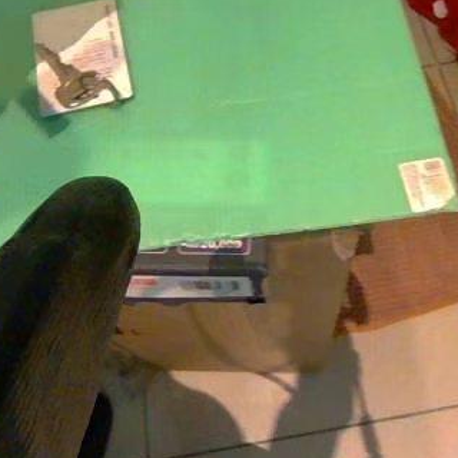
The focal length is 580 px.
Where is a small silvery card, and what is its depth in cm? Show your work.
Pixel: (85, 52)
Opposite edges: (36, 65), (125, 48)
Apparent size = √((125 - 36)² + (65 - 48)²) = 91 px
Actual size ≈ 5.1 cm
Depth = focal length · actual size / apparent size = 580 · 5.1 / 91 = 32.5 cm
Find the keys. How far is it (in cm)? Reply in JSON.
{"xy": [75, 80], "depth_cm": 32.3}
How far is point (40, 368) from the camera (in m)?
0.06
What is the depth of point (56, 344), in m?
0.07
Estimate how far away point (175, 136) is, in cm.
30.9
